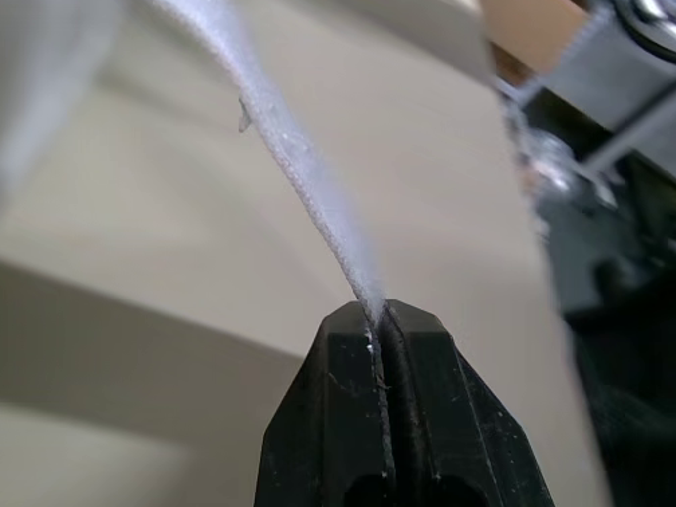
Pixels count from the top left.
Query: Which one is closer to the lens, the spot at pixel column 142, row 494 or the spot at pixel column 223, row 327, in this image?
Result: The spot at pixel column 142, row 494 is closest.
Query: How much farther off is the spot at pixel column 472, row 134 than the spot at pixel column 19, row 243? Round it.
Result: Looks like 13 cm.
Query: which one is more distant the spot at pixel column 264, row 11 or the spot at pixel column 8, row 433
Result: The spot at pixel column 264, row 11, it's more distant.
Query: Find the real distance, not the image one, between the spot at pixel column 264, row 11 and the spot at pixel column 142, row 494. Round it.
Result: My estimate is 17 cm.
Query: Camera distance of the spot at pixel column 117, row 259? Round it.
Result: I'd estimate 11 cm.
